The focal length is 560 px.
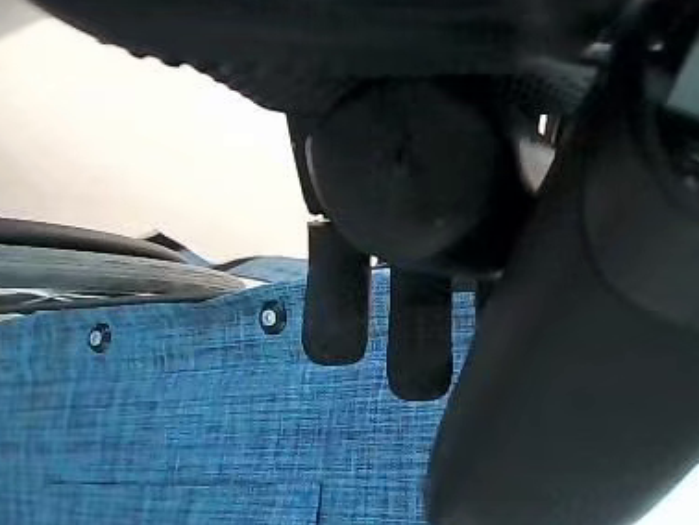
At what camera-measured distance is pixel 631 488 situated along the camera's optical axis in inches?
2.56

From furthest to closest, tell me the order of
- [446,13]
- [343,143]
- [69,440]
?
[69,440], [343,143], [446,13]

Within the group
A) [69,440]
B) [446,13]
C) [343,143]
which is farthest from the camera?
[69,440]

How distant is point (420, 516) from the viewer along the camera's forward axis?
0.21 meters

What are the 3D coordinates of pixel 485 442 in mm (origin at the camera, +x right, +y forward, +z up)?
(18, 72, -24)

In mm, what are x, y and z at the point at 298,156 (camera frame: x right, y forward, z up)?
(-7, 87, 16)

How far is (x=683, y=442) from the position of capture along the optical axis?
0.192 feet

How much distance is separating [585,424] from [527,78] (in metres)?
0.04

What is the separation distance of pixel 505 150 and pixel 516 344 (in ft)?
0.09

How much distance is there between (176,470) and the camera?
0.28 m

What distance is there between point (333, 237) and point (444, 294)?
3.0 centimetres

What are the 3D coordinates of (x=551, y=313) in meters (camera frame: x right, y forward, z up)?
(0.022, 0.058, -0.005)

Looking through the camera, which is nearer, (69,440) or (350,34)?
(350,34)

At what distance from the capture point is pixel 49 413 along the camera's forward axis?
1.107 ft

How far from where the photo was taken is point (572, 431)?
2.49 inches

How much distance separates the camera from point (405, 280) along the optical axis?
0.445 ft

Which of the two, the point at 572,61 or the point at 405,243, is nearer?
the point at 572,61

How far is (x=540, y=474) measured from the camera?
6.9cm

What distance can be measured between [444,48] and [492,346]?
0.04 metres

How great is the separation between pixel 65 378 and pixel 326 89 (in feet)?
1.02

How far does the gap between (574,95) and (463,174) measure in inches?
0.67

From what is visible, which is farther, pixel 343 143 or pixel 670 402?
pixel 343 143

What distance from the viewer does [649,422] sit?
58 millimetres
